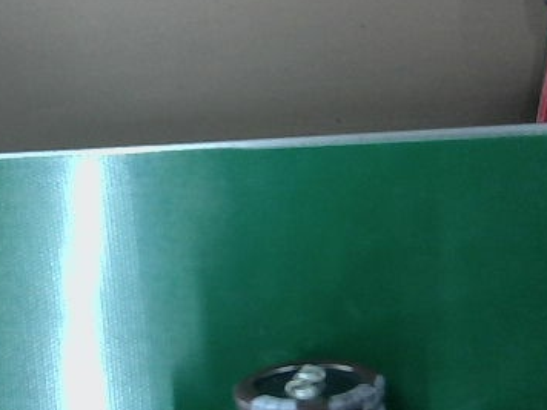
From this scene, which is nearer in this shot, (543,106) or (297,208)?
(297,208)

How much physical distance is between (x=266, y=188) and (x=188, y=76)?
80 millimetres

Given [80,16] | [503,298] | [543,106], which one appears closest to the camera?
[503,298]

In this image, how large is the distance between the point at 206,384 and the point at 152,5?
0.123 metres

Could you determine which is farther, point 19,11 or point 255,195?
point 19,11

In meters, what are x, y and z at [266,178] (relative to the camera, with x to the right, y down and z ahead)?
(-0.002, -0.006, 0.160)

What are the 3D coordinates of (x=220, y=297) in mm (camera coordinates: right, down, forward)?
(-12, 22, 165)

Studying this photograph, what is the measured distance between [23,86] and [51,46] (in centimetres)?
1.7

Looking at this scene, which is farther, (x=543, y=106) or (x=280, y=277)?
(x=543, y=106)

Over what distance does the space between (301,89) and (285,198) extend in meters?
0.071

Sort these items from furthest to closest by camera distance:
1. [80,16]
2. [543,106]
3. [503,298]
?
[80,16] → [543,106] → [503,298]

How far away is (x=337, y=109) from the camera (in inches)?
8.69

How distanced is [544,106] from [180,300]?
118mm

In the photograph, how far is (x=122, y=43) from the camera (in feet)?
0.750

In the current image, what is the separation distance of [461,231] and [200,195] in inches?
2.30

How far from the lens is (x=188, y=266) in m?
0.166

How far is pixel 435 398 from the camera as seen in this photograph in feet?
0.525

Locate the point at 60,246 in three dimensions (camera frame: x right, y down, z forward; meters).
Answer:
(-0.052, 0.010, 0.170)

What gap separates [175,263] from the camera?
0.546 feet

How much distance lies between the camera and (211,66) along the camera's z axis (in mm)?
225

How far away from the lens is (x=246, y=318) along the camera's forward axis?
6.49 inches

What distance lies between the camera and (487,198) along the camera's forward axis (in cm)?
15.4

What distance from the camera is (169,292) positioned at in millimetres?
167
